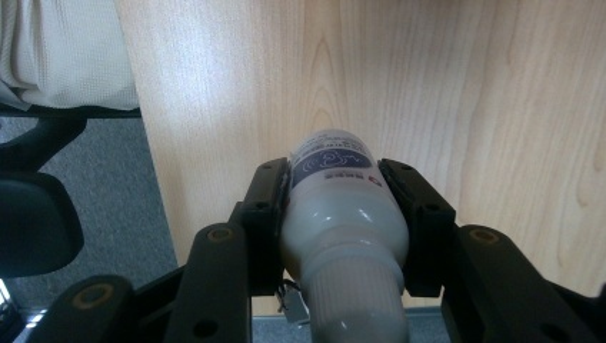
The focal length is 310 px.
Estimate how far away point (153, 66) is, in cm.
20.3
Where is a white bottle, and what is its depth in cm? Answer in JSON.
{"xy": [343, 239], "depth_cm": 6.6}
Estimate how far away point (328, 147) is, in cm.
9.4
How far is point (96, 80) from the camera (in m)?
0.243
